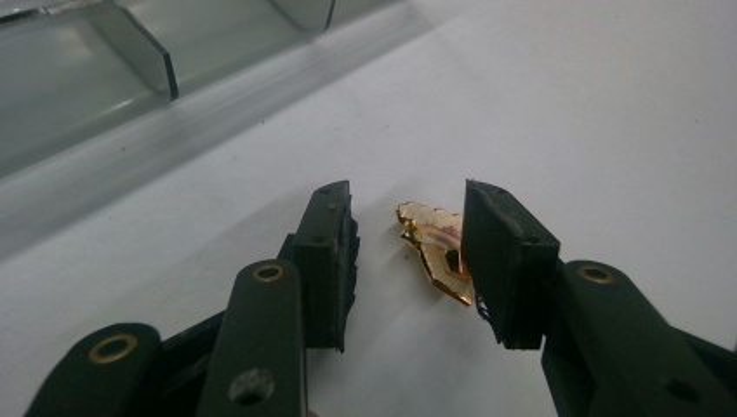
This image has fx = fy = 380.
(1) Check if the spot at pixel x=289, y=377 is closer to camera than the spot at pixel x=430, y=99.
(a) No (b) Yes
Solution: b
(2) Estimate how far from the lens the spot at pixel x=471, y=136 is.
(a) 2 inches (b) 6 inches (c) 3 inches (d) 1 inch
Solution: b
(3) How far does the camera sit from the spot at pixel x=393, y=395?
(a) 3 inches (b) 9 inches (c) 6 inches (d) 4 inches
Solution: d
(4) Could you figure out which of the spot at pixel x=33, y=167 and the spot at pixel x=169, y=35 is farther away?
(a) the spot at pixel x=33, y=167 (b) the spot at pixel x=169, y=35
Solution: b
